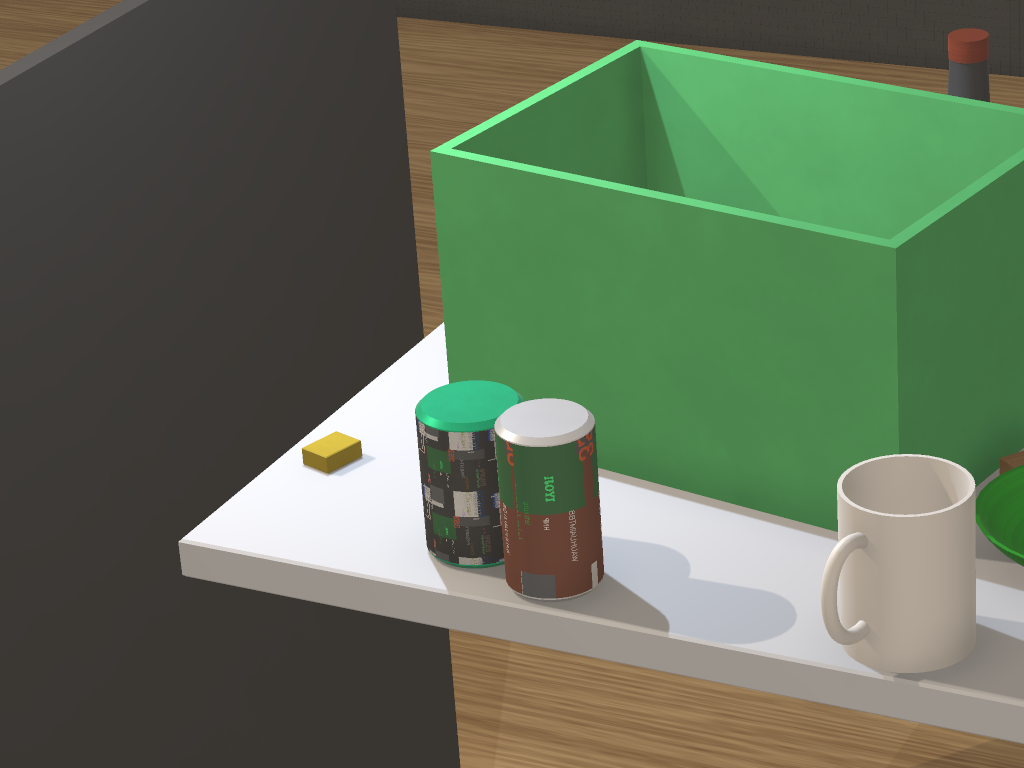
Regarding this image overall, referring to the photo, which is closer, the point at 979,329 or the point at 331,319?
the point at 979,329

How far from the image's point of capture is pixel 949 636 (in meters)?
2.032

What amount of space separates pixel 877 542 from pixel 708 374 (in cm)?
26.3

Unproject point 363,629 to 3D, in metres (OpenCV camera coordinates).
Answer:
(-0.141, 0.233, 3.077)

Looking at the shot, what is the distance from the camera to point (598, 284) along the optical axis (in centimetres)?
225.6

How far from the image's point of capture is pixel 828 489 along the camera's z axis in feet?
7.224

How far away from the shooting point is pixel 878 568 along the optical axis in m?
2.011

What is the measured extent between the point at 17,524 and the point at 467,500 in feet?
1.684

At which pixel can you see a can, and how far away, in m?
(549, 499), 2.112 m

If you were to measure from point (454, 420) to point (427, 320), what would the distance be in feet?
8.652

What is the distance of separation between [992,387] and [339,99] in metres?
0.848

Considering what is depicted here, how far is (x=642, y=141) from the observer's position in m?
2.504

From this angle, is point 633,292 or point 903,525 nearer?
point 903,525

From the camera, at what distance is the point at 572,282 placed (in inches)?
89.34

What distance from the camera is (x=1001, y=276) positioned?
222.2 centimetres

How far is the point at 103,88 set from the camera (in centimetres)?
255.9

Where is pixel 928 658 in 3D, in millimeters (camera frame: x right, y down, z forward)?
(261, 172, 2033)

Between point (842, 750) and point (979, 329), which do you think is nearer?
point (979, 329)
